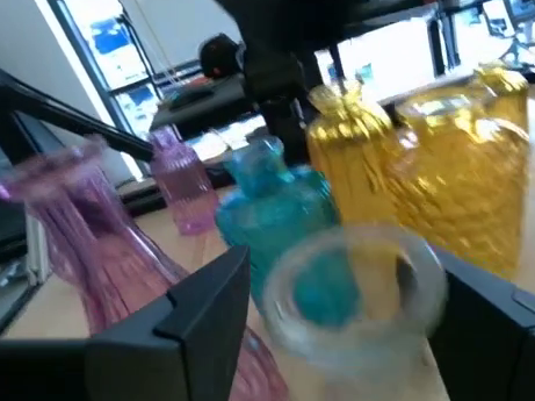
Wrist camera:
**How far is the teal vase near (276, 210) from the end of the gripper fingers? Measure in cm.**
6.8 centimeters

**how much up/down does the arm need to go, in the gripper frame, to face the yellow vase near (458, 169) straight on
Measure in cm.**
0.6 centimeters up

**Forward gap along the gripper's pointing direction between gripper tips and the ribbed pink vase near (178, 169)? Measure in cm.**
33.0 centimeters

**How far forward, along the gripper's axis, is the yellow vase near (458, 169) from the tips of the jaws? Measure in cm.**
7.0 centimeters

